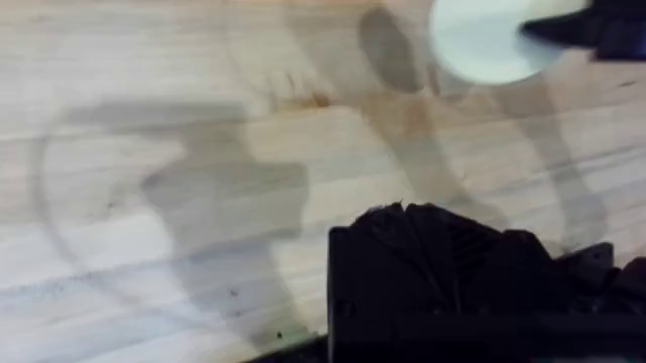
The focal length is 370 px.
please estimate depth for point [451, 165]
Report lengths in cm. 51.8 centimetres
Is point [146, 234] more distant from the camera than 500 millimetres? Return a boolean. False
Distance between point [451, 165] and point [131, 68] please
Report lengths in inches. 16.2 inches
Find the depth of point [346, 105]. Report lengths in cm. 45.0 centimetres
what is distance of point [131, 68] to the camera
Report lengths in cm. 36.2 centimetres
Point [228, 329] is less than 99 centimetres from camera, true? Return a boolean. True
